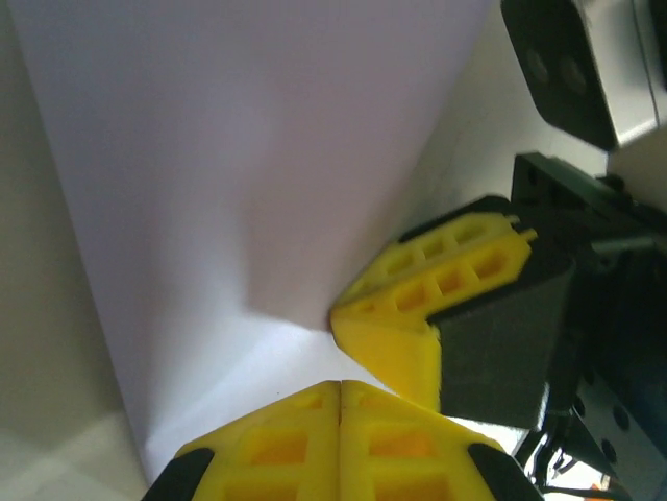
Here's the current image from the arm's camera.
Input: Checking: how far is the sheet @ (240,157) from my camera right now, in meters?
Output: The camera is 0.102 meters from the sheet @ (240,157).
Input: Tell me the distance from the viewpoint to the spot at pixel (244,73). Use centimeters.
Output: Around 9.8 centimeters.
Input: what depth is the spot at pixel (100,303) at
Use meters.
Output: 0.086 meters, roughly.
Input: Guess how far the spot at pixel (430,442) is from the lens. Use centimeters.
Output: Close to 6.8 centimeters.
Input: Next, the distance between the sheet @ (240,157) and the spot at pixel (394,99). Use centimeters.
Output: Close to 6.3 centimeters.
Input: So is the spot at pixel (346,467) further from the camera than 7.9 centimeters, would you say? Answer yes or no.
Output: no
